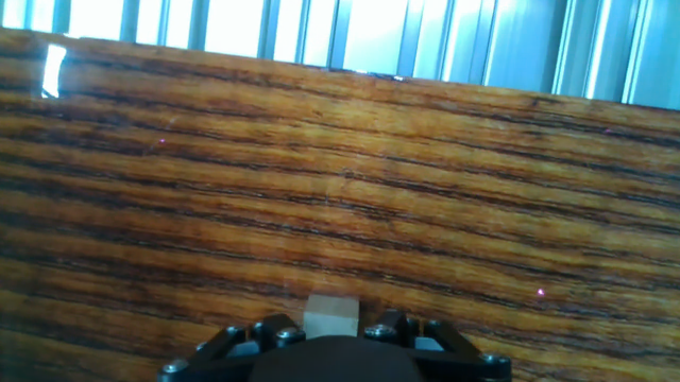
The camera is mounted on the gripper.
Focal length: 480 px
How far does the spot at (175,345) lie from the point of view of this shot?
Approximately 289mm.
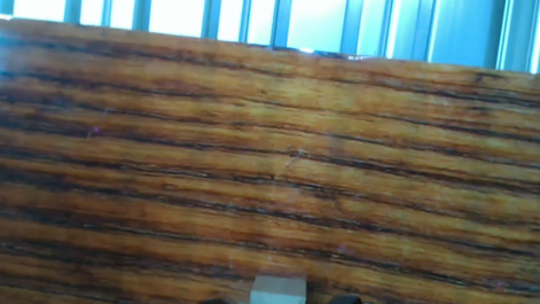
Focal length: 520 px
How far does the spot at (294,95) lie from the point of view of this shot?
Approximately 295mm.
